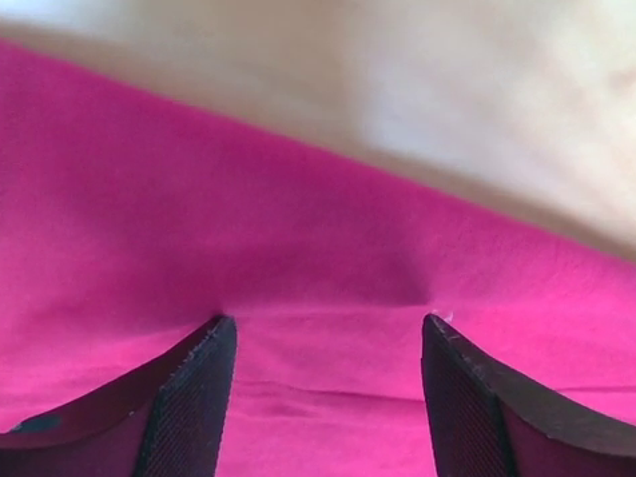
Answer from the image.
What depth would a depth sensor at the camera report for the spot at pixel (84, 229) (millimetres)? 126 mm
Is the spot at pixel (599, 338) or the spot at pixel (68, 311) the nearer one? the spot at pixel (68, 311)
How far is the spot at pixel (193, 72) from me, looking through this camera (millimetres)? 116 mm
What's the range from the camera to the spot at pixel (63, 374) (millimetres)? 147 mm
